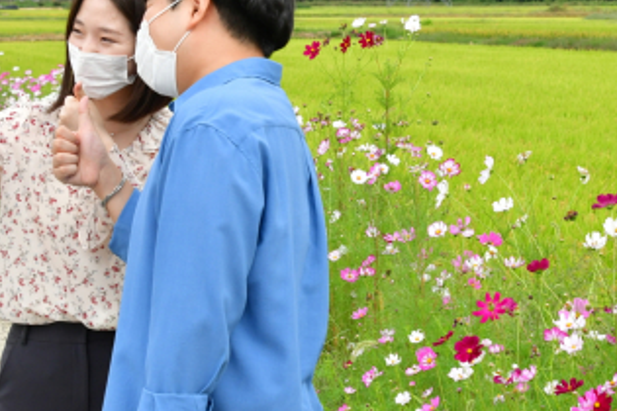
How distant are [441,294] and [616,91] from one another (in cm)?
1175

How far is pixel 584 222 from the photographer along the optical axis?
5.53 m

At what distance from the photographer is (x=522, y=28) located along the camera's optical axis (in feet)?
122

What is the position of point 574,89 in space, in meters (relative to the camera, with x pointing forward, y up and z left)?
(15.05, 1.73, -3.96)

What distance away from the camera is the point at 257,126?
153 cm

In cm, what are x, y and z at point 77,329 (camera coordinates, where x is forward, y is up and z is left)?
(232, -28, 51)

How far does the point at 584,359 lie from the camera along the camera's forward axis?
2741mm

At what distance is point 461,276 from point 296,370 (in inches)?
89.7

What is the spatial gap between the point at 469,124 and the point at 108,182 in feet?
30.6

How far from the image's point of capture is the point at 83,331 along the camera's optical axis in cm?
232

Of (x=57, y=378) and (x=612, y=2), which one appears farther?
(x=612, y=2)

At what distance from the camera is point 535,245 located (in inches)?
155

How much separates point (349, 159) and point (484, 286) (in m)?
2.53

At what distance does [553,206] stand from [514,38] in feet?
91.6

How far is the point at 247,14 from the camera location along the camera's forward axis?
1723mm

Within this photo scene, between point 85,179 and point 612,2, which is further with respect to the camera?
point 612,2

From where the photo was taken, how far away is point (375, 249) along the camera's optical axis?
4.64m

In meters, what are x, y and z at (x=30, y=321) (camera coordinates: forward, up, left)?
(2.33, -0.26, 0.62)

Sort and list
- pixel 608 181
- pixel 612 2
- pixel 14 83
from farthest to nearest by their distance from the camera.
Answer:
1. pixel 612 2
2. pixel 14 83
3. pixel 608 181

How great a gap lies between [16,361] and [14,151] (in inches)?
19.1

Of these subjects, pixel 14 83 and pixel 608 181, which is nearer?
pixel 608 181

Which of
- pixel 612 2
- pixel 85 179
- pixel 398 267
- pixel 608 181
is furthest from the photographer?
pixel 612 2

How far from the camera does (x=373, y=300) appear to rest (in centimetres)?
428
